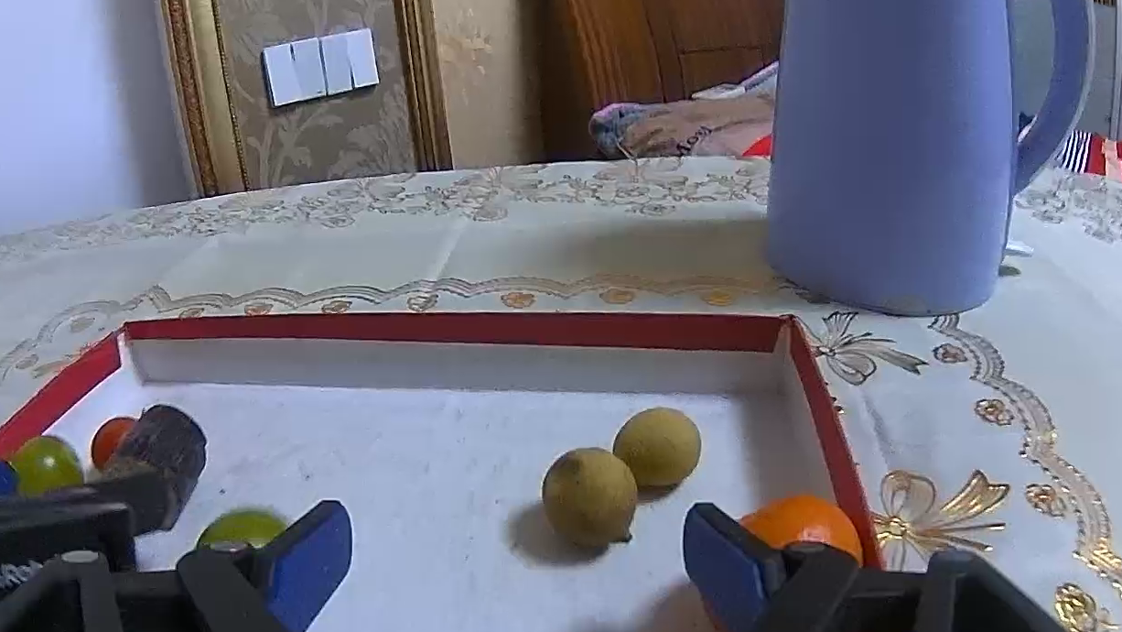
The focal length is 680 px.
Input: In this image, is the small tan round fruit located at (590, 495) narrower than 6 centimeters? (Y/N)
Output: Y
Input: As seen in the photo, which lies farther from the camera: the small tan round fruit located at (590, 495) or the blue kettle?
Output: the blue kettle
